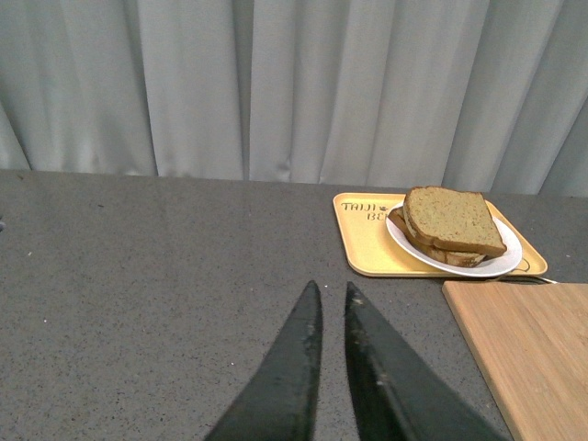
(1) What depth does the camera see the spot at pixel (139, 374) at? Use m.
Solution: 0.371
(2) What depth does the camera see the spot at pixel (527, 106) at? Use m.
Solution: 0.691
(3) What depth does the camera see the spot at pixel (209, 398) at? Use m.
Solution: 0.354
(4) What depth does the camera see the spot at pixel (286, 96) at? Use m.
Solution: 0.650
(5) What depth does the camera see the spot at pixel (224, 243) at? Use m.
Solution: 0.569
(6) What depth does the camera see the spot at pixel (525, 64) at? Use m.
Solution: 0.627
